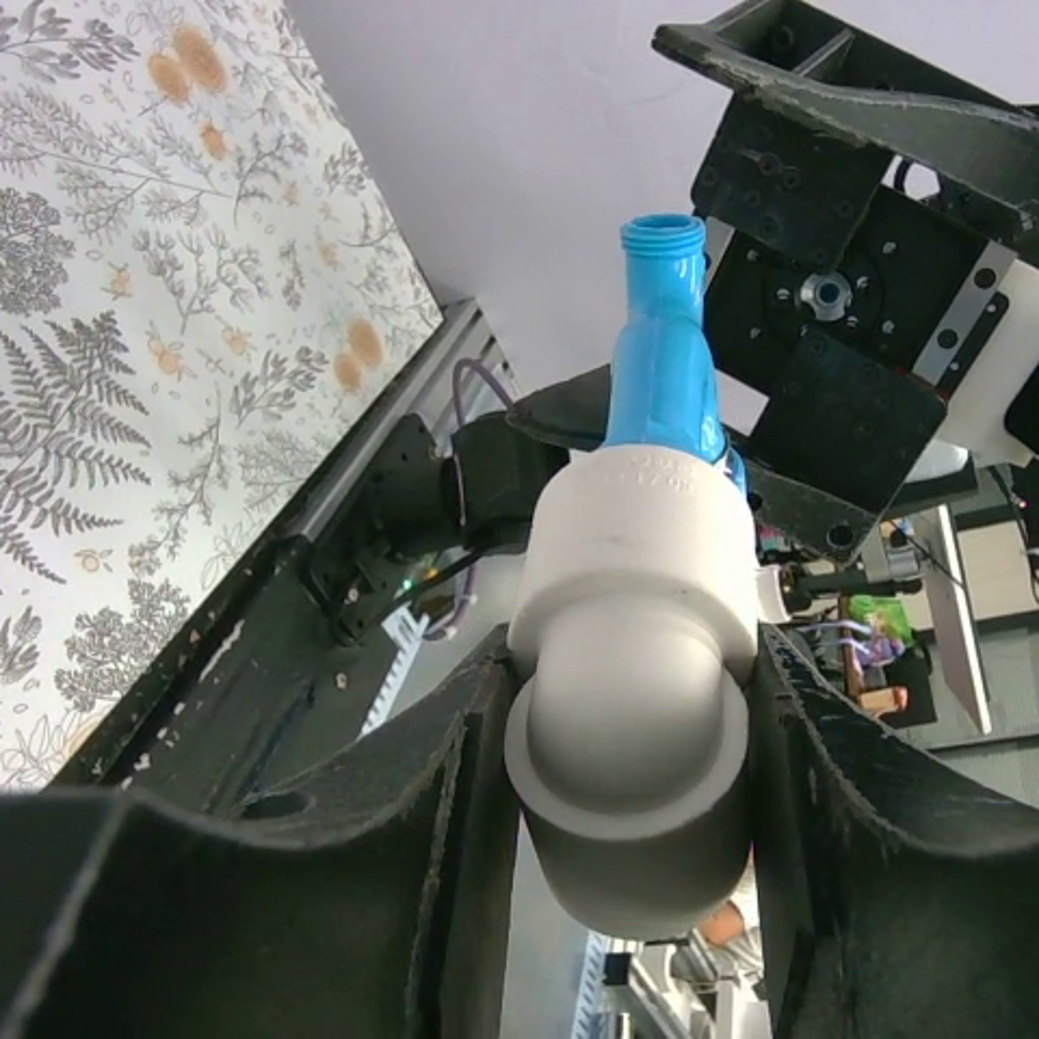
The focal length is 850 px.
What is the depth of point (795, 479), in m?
0.261
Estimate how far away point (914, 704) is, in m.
3.308
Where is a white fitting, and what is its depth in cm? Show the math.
Position in the image: (633, 626)
Edges: (622, 935), (640, 446)
Apparent size = √((640 - 622)² + (935 - 446)²) = 489 px
Physical size ≈ 7.0 cm
Depth = focal length · physical size / apparent size = 850 · 7.0 / 489 = 12.2 cm
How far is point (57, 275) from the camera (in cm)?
40.1
